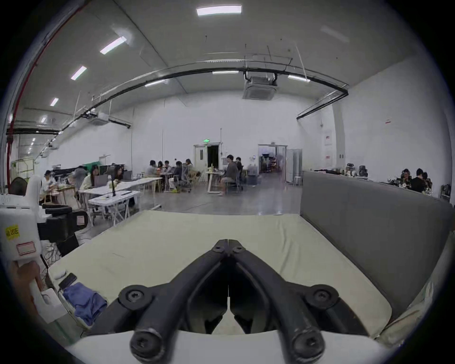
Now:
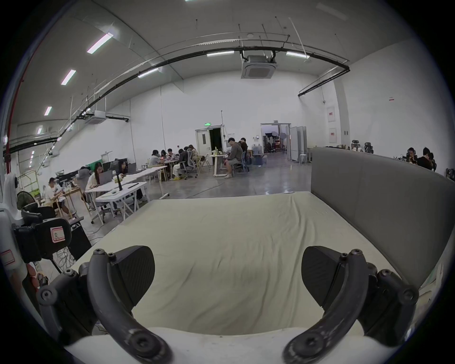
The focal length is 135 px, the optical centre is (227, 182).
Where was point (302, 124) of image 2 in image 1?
[298, 146]
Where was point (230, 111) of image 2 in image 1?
[230, 129]
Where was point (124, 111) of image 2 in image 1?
[127, 117]
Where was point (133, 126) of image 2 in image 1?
[134, 133]
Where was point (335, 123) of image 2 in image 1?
[331, 147]
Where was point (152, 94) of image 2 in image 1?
[156, 105]
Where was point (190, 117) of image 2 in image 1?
[190, 132]
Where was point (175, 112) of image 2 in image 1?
[176, 125]
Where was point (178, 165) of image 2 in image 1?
[172, 178]
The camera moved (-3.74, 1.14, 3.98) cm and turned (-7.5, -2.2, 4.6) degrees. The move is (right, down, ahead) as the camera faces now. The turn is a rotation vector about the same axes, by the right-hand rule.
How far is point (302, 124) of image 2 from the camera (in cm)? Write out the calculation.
Match in image 1: (298, 146)
Lens distortion: too large to triangulate
Estimated depth ≈ 618.5 cm
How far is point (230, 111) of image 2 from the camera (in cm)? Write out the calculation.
Match in image 1: (230, 129)
Lens distortion: too large to triangulate
Estimated depth ≈ 632.2 cm
